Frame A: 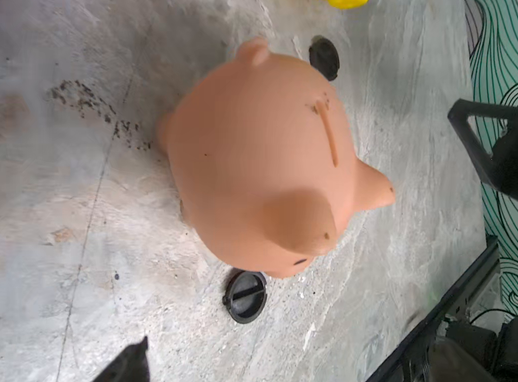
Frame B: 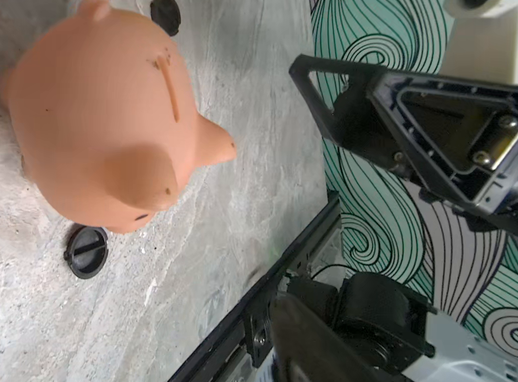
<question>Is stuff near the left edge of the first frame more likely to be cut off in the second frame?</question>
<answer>yes</answer>
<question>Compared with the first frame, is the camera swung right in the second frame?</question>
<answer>yes</answer>
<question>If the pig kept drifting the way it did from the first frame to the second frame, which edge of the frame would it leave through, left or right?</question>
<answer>left</answer>
